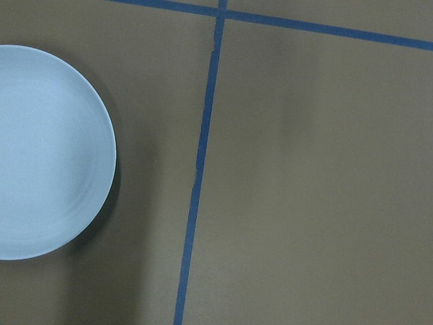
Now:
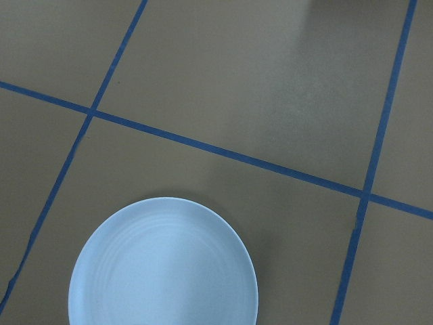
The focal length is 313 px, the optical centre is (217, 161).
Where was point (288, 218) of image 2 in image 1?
[143, 52]
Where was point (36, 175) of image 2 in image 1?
out of view
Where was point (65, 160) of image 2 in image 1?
out of view
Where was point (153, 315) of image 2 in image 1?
[16, 180]
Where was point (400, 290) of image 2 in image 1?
[262, 104]
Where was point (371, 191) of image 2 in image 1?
[226, 8]
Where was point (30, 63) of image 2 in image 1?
out of view
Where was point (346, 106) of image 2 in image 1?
out of view
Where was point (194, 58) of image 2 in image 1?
out of view
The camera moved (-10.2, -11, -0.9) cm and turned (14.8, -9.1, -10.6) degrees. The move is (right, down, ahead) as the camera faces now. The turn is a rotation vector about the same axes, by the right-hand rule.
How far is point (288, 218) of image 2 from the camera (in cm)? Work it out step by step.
Same point in image 1: (143, 52)
Lens distortion: small
With the camera's turn undone = (143, 52) rotated by (-14.8, 9.1, 10.6) degrees = (209, 132)
Disparity in y = 132 − 218 = -86 px
Pixels from centre = 132 − 161 = -29 px
Depth = (focal length × move down − pixels from centre × move ahead) / disparity = (313 × (-11) − (-29) × (-0.9)) / (-86) = (-3443 − 26.1) / (-86) = -3469.1 / (-86) = 40.3 cm
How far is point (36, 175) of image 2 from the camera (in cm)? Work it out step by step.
Same point in image 1: out of view, so can't triangulate
Depth by eye ≈ 45.3 cm
